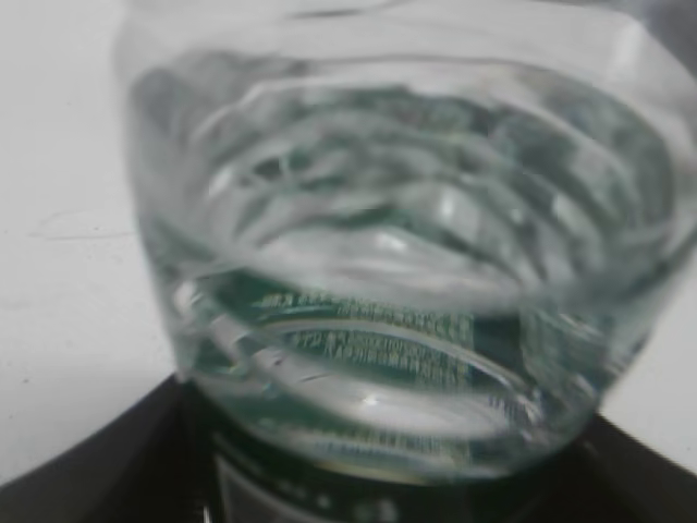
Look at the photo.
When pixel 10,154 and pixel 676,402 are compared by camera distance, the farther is pixel 10,154.
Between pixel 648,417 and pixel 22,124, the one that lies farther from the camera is pixel 22,124.
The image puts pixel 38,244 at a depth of 21.0 centimeters.
